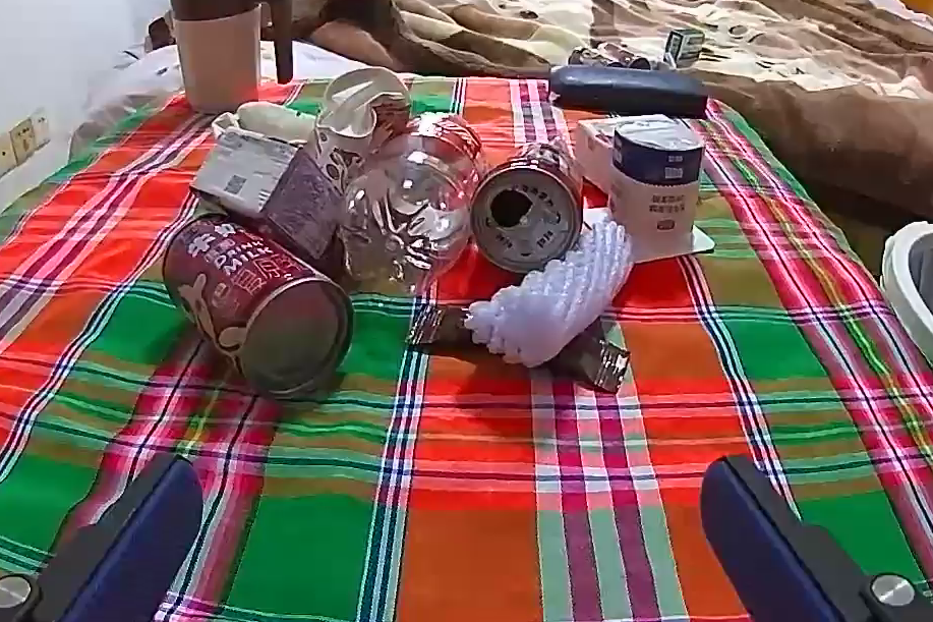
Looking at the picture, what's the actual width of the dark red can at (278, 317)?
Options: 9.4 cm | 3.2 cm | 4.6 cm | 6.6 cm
4.6 cm

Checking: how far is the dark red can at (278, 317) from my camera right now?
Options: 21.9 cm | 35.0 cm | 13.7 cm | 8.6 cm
21.9 cm

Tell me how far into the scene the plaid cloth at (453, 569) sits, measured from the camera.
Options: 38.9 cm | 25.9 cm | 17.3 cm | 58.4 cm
17.3 cm

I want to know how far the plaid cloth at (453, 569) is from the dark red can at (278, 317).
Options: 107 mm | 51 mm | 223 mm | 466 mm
107 mm

